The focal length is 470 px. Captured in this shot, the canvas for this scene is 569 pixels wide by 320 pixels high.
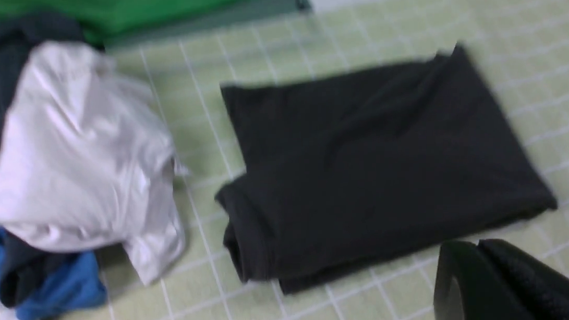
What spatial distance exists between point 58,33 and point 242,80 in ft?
0.66

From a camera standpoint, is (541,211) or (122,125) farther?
(541,211)

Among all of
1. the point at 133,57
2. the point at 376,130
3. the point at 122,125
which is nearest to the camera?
the point at 122,125

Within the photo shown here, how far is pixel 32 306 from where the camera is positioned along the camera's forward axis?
1.230 feet

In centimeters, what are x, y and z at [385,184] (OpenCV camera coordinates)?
(9.9, 2.5, 47.3)

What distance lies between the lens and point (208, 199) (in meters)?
0.49

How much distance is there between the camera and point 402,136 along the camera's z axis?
51.2 centimetres

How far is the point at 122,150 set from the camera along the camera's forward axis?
42.1 cm

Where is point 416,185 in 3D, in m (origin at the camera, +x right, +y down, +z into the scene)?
(0.132, 0.027, 0.478)

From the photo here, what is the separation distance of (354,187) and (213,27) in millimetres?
292

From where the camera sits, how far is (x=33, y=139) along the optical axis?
373 millimetres

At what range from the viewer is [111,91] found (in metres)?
0.45

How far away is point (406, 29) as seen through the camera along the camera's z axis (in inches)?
25.32

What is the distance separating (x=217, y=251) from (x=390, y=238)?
167 mm

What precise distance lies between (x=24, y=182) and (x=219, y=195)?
16.5cm

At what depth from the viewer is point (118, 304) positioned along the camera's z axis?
42.5 centimetres

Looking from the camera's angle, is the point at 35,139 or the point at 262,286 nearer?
the point at 35,139

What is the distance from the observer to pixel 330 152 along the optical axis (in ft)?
1.58

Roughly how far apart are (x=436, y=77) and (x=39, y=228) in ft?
1.41

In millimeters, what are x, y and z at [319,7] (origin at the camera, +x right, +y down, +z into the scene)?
(46, -209, 642)

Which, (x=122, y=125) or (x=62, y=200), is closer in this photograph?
(x=62, y=200)

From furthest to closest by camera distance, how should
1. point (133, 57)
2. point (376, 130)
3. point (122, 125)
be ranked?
point (133, 57) > point (376, 130) > point (122, 125)

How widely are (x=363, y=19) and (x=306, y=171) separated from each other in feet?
0.92
